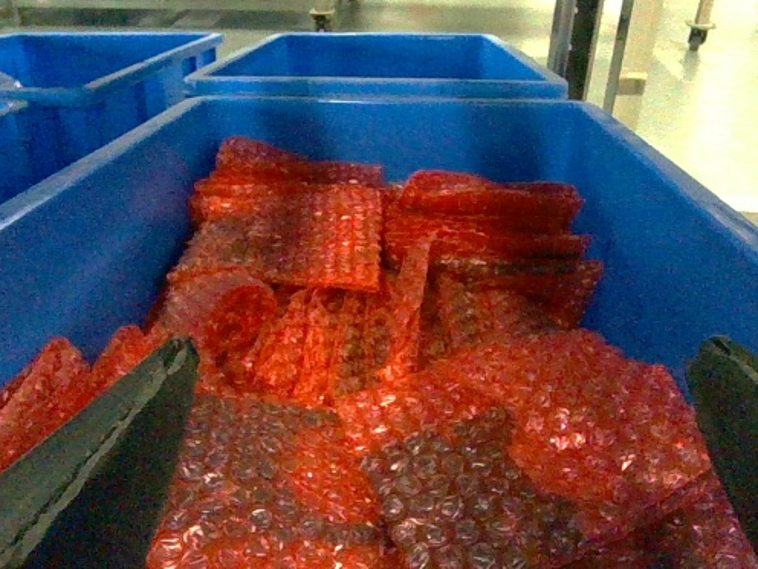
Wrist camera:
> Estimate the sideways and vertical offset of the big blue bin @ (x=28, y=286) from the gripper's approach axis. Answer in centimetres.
left 17.7 centimetres, down 10.0 centimetres
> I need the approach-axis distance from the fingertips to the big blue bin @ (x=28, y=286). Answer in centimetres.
approximately 15.0 centimetres
